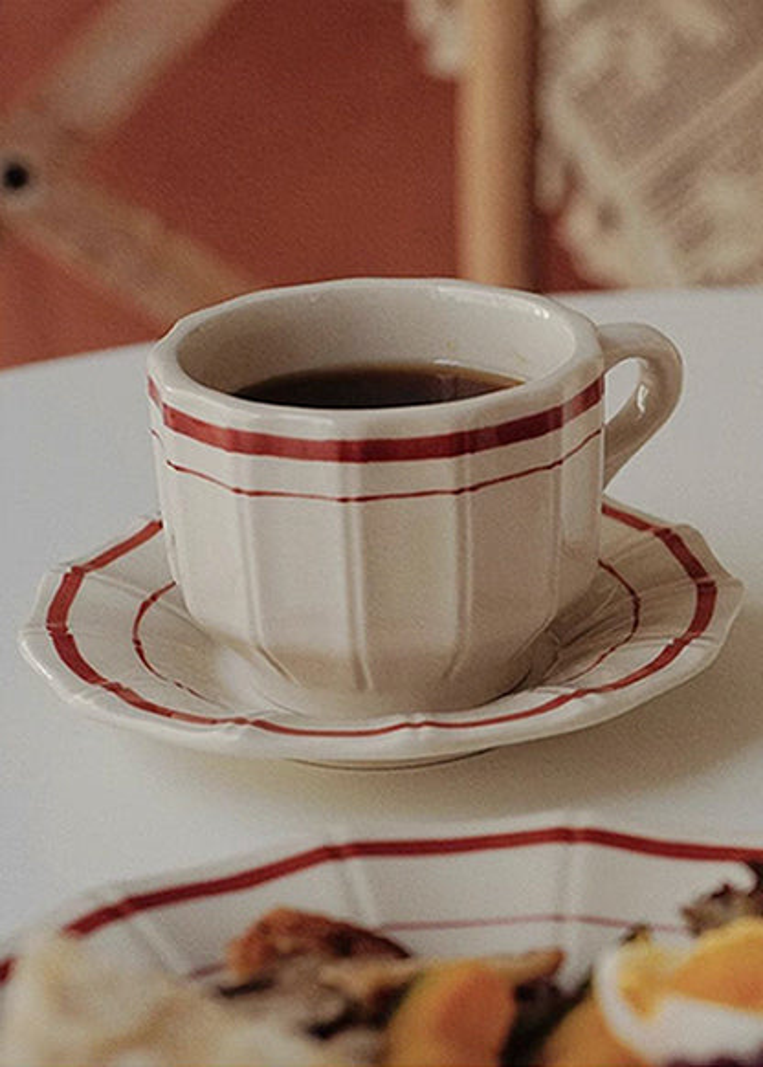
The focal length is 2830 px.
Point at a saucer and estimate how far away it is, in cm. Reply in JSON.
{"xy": [219, 699], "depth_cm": 58.0}
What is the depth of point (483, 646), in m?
0.56
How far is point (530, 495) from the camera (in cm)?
55.8
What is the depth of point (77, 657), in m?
0.57
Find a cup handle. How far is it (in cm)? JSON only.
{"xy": [644, 393], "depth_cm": 61.5}
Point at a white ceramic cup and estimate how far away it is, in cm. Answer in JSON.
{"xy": [391, 488], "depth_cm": 54.7}
